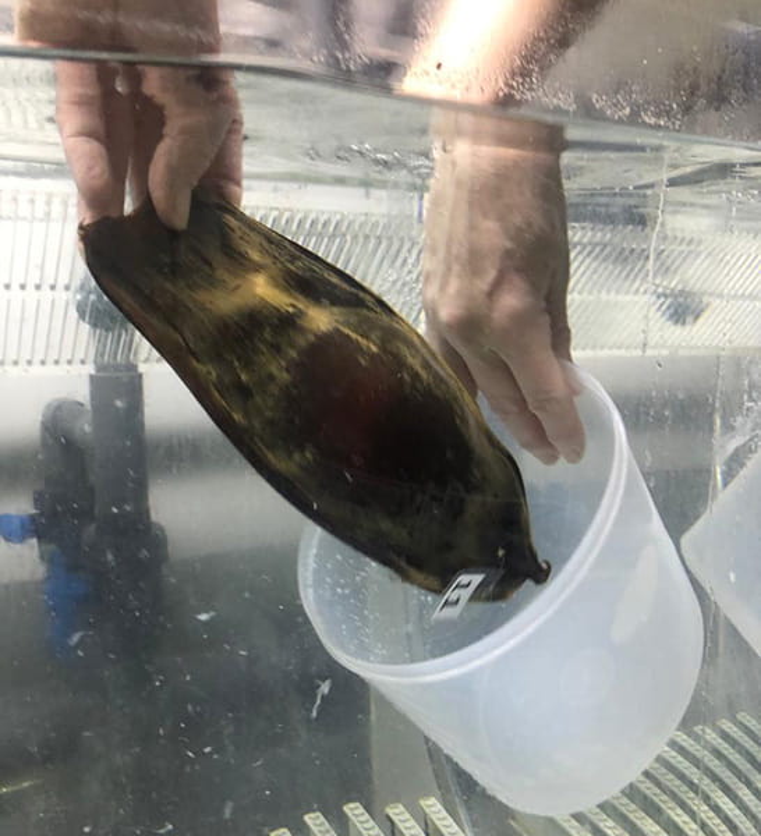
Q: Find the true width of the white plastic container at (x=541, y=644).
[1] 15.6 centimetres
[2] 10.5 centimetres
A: [1]
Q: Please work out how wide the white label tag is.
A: 1.1 centimetres
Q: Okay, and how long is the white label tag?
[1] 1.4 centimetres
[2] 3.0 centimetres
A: [2]
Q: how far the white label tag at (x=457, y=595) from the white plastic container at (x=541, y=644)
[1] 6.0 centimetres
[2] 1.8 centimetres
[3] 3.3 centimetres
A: [1]
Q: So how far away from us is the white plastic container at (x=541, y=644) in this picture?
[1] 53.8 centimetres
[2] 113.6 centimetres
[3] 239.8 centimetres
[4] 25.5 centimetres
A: [1]
